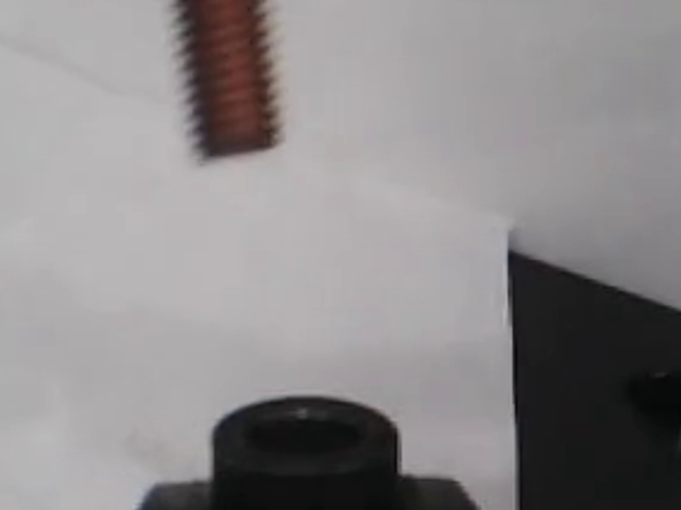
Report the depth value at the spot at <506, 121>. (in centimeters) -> approximately 70.5 centimeters
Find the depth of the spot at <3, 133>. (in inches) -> approximately 28.0 inches
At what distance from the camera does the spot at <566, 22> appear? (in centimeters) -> approximately 66.4 centimeters
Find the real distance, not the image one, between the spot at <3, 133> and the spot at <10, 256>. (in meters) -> approximately 0.120 meters
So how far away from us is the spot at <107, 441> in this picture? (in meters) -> approximately 0.537 meters
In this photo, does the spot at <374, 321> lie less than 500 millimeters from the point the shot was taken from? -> no
